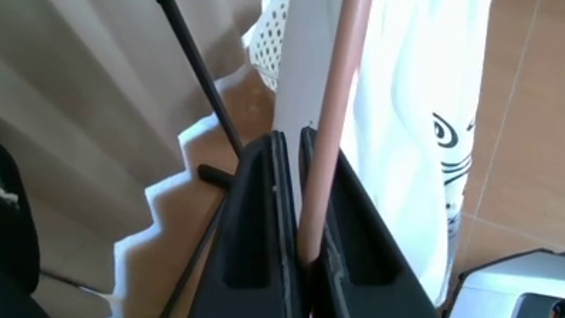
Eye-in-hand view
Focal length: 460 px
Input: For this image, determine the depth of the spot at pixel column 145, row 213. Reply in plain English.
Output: 122.5 centimeters from the camera.
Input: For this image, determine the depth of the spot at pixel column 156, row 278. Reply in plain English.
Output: 123.5 centimeters from the camera.
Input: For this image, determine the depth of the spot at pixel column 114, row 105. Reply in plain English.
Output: 96.7 centimeters from the camera.
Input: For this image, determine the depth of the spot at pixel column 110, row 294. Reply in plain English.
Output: 116.0 centimeters from the camera.
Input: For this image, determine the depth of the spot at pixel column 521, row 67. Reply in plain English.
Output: 134.5 centimeters from the camera.
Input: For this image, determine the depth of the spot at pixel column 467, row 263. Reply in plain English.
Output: 112.8 centimeters from the camera.
